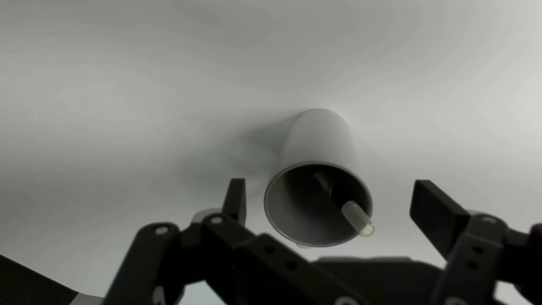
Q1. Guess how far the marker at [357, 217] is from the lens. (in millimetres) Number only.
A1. 242

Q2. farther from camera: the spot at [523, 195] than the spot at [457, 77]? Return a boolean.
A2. True

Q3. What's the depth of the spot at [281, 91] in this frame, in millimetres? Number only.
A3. 343

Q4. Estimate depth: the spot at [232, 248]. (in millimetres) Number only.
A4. 95

